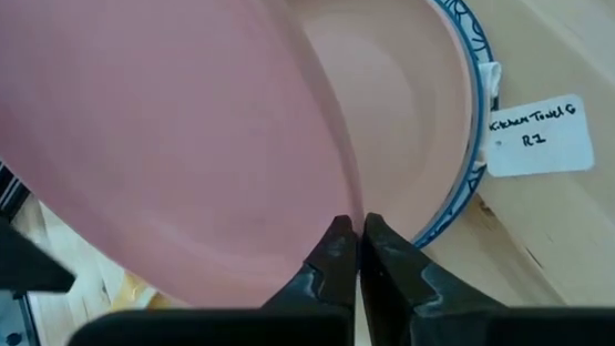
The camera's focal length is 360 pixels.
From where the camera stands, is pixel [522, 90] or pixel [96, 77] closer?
pixel [96, 77]
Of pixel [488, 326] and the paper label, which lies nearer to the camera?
pixel [488, 326]
